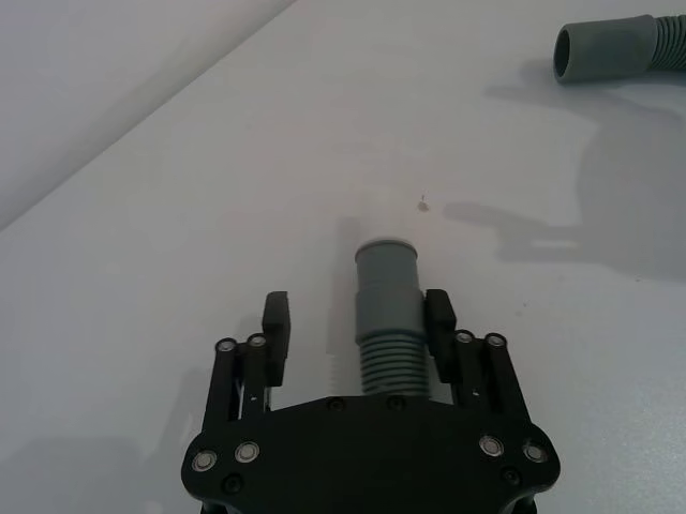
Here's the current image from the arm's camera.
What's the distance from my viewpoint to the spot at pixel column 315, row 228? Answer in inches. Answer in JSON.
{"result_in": 7.5}
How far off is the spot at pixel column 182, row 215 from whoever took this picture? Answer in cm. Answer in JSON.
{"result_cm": 19.4}
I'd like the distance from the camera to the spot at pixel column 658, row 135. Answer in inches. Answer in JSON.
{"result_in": 8.9}
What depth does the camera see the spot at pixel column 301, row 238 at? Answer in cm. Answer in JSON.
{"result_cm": 18.8}
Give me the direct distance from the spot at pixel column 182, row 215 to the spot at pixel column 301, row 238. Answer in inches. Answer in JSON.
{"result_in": 2.2}
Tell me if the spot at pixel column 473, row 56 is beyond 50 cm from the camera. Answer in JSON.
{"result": false}
